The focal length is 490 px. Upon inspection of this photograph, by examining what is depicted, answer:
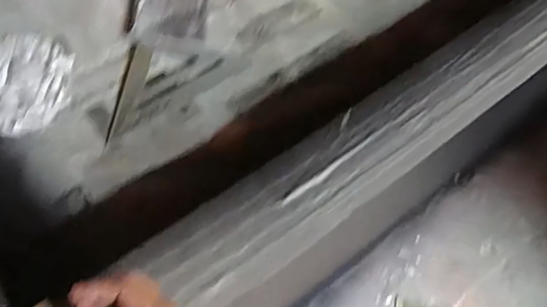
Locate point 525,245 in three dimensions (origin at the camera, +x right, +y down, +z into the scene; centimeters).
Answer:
(70.7, 26.0, 159.5)

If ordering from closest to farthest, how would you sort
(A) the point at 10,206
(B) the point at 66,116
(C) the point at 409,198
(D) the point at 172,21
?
(A) the point at 10,206 → (B) the point at 66,116 → (D) the point at 172,21 → (C) the point at 409,198

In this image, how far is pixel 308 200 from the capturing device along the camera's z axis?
55.9 cm

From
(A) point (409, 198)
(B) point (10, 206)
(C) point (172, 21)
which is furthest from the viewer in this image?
(A) point (409, 198)

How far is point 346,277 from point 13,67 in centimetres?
112.6

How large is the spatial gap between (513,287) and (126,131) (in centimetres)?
132.7

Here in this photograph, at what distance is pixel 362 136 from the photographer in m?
0.611

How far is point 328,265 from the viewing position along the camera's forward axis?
147.7cm

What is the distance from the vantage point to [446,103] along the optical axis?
659 mm

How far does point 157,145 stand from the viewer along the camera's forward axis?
0.648 meters

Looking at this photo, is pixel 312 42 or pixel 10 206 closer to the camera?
pixel 10 206

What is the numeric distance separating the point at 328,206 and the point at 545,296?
50.17 inches

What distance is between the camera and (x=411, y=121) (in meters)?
0.634

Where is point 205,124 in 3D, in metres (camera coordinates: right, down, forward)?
(-0.096, -0.041, 0.676)

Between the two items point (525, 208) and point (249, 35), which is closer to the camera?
point (249, 35)

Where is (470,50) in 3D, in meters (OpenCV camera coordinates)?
(0.258, -0.141, 0.711)

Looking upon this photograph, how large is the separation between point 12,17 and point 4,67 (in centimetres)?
10.6

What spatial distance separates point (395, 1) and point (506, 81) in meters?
0.241

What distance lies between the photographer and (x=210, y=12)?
0.769 m

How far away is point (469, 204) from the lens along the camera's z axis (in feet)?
5.353

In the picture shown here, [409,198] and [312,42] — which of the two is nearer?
[312,42]

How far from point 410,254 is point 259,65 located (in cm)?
102.2

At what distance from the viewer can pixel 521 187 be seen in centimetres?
163.1
